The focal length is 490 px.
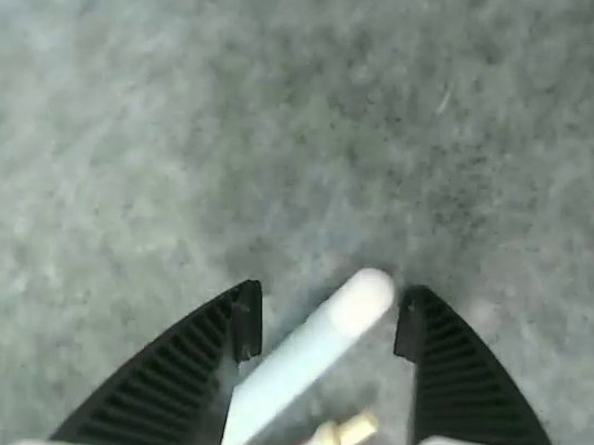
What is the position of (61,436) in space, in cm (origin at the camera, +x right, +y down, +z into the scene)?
(-3.8, 3.4, 8.1)

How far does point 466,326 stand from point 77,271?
0.328 ft

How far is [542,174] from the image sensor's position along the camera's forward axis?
112 millimetres

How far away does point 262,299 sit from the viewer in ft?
0.420

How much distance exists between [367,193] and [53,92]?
80mm

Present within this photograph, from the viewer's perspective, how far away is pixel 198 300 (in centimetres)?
13.2

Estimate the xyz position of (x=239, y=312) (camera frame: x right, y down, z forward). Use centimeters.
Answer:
(-1.3, 2.0, 11.2)

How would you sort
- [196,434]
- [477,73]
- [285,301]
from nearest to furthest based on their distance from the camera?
1. [196,434]
2. [477,73]
3. [285,301]

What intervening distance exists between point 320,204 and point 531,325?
6.0 cm

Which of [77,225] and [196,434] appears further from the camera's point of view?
[77,225]

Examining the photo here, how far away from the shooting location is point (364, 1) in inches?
4.22

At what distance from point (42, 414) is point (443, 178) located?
133 millimetres

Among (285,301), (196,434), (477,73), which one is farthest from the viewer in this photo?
(285,301)

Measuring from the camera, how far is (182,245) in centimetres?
12.8

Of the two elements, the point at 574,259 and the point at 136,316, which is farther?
the point at 136,316

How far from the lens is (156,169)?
124mm

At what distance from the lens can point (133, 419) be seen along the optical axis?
0.281ft

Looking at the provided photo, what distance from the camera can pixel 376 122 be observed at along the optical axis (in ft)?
0.373

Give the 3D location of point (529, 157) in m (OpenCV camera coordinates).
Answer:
(0.052, -0.015, 0.111)

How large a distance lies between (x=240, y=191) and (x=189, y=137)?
0.018 m

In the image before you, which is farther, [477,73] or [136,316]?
[136,316]

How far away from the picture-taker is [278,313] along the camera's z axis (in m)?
0.130

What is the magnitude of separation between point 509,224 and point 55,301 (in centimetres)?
12.0
